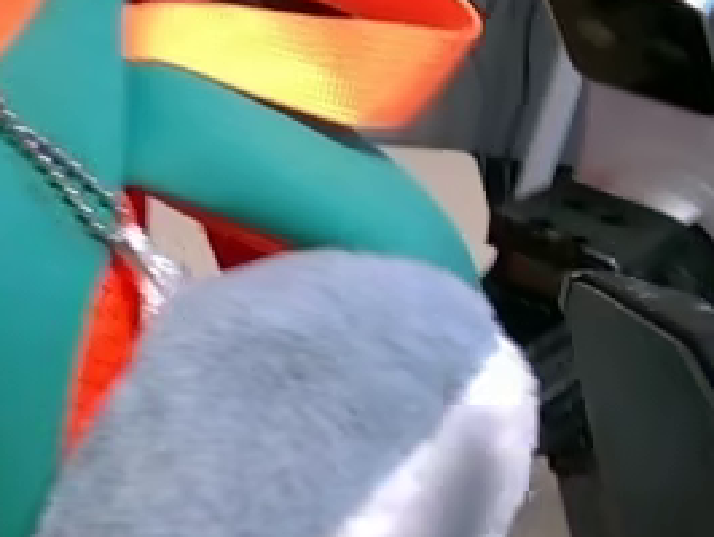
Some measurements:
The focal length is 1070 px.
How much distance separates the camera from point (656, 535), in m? 0.104 m
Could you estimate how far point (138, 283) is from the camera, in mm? 161 mm
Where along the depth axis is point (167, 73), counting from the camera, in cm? 19.9 cm
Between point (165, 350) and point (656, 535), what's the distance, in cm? 6.9 cm
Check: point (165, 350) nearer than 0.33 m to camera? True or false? true
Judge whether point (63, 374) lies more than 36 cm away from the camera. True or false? false
